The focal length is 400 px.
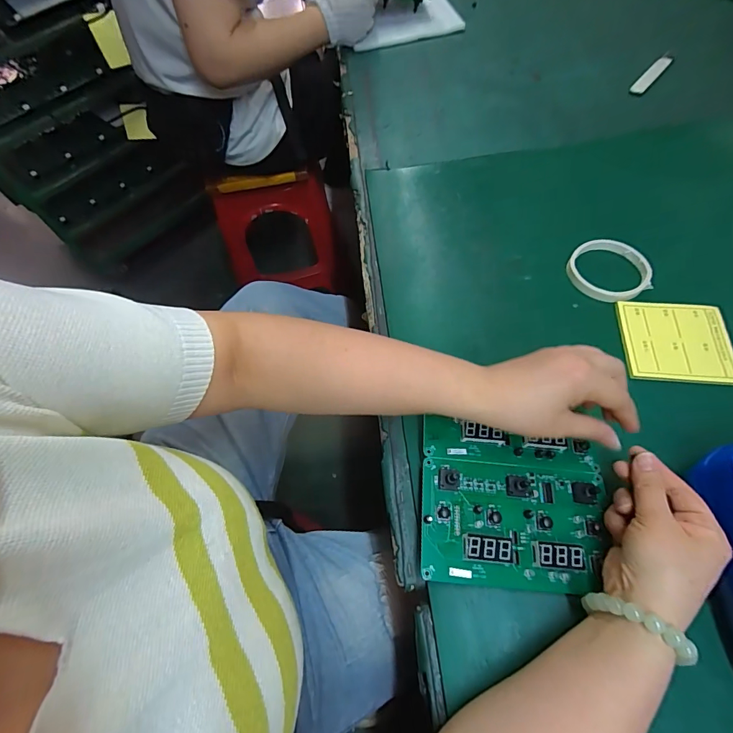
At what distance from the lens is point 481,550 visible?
1.086 feet

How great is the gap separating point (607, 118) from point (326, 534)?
0.763 m

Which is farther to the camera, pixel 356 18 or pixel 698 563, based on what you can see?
pixel 356 18

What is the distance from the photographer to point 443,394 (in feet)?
1.026

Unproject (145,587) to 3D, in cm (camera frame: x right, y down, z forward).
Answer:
(-11.2, 11.2, 20.4)

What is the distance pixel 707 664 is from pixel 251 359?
1.397ft

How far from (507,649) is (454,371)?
22.5 centimetres

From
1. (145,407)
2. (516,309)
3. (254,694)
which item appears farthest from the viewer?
(516,309)

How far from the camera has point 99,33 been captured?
903mm

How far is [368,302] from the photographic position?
50.4 cm

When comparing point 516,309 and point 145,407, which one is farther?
point 516,309

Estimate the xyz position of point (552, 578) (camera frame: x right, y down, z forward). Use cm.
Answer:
(15.5, 17.6, 33.6)

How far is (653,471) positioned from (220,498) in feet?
1.090

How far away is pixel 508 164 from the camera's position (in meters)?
0.598

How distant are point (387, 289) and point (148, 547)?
373mm

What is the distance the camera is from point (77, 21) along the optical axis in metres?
0.925

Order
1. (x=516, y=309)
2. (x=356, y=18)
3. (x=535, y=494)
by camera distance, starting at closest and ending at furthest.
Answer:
1. (x=535, y=494)
2. (x=516, y=309)
3. (x=356, y=18)

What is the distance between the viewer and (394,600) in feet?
1.621

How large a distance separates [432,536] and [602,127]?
65.9 cm

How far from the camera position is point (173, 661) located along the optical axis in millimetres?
192

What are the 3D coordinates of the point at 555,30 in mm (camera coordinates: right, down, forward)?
(359, -639, 766)

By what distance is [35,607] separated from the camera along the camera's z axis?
0.166 meters

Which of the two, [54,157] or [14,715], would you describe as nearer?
[14,715]
